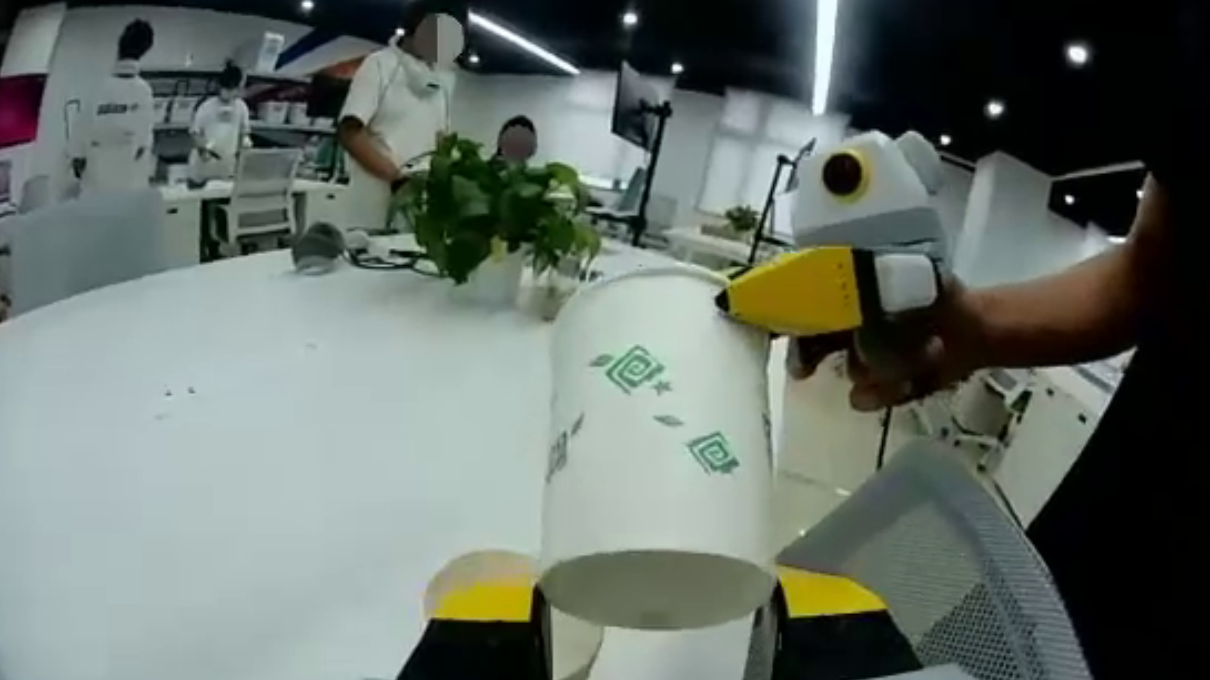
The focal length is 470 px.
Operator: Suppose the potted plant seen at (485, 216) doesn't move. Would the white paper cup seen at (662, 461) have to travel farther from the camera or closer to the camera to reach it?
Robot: farther
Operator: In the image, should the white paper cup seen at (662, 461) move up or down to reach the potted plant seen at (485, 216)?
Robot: up
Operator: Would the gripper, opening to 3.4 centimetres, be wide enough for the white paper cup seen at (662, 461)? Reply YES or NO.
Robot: NO
